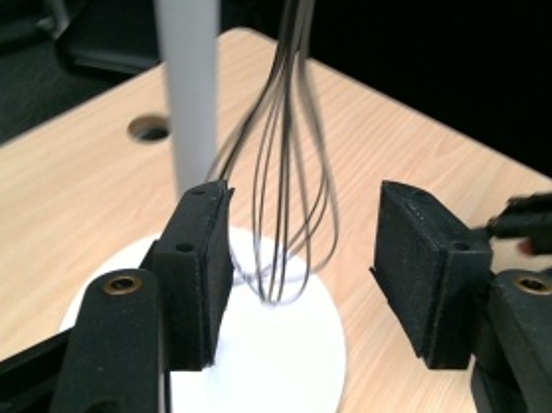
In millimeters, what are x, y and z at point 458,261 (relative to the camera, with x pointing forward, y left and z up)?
(77, -33, -10)

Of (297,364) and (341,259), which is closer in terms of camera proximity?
(297,364)

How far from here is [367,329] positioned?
0.345 meters

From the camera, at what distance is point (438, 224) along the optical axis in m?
0.088

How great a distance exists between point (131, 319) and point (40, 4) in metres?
2.164

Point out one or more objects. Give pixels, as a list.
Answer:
- whisk (283, 166)

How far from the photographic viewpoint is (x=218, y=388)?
0.960ft

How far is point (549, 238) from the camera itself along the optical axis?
309mm

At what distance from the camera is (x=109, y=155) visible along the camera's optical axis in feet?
1.449

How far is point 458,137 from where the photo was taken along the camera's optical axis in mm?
525

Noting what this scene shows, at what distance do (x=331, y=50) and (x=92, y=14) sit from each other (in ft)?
2.617

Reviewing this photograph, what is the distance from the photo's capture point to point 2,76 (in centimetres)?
147.8

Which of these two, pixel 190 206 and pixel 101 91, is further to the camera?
pixel 101 91

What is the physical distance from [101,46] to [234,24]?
353mm

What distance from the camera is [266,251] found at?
37.1 centimetres

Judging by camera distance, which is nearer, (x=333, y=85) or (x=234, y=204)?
(x=234, y=204)

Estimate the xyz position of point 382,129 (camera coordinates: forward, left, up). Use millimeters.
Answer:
(519, -128, 93)

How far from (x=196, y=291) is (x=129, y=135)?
1.380ft
